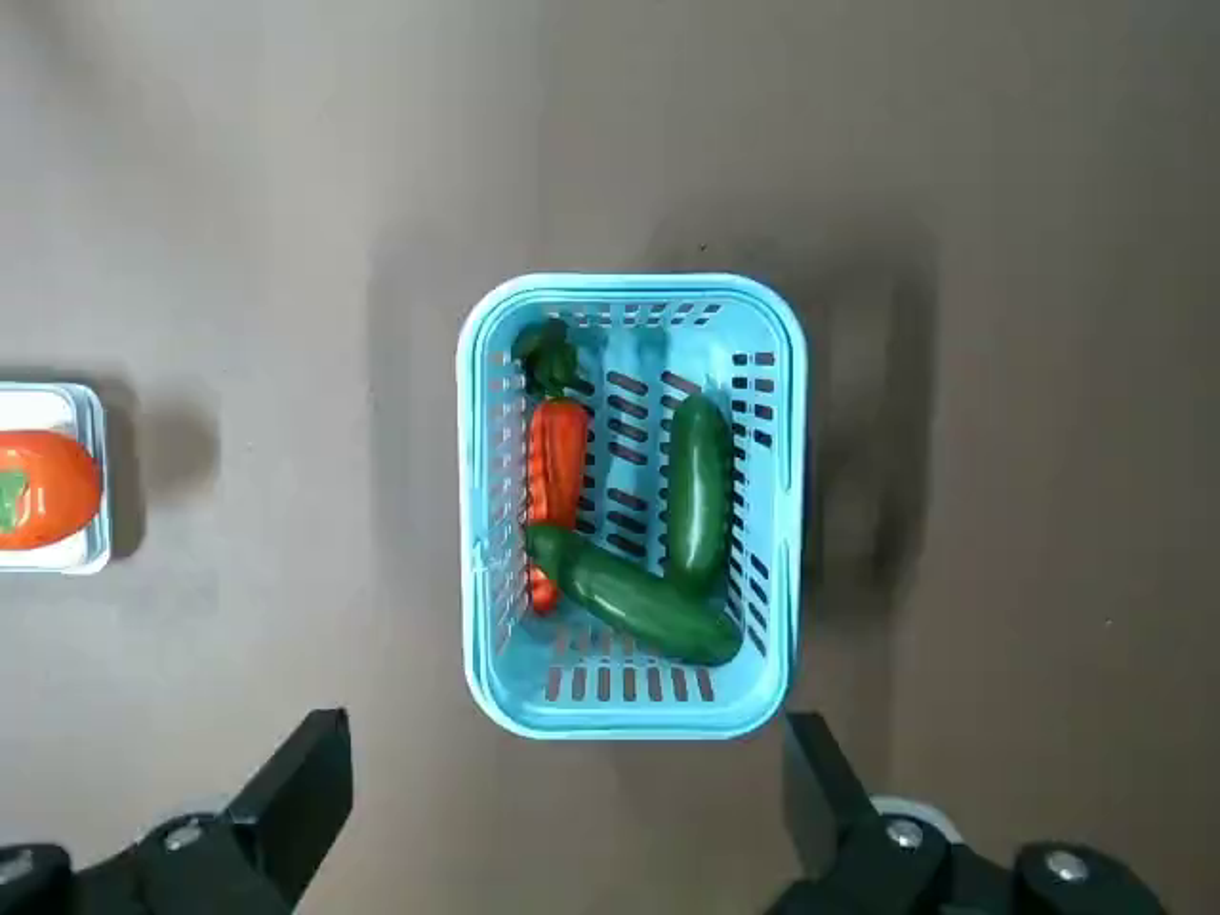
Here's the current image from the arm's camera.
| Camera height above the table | 572 mm |
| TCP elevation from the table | 425 mm |
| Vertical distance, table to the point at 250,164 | 0 mm |
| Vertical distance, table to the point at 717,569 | 43 mm |
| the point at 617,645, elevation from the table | 55 mm |
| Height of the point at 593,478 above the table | 0 mm |
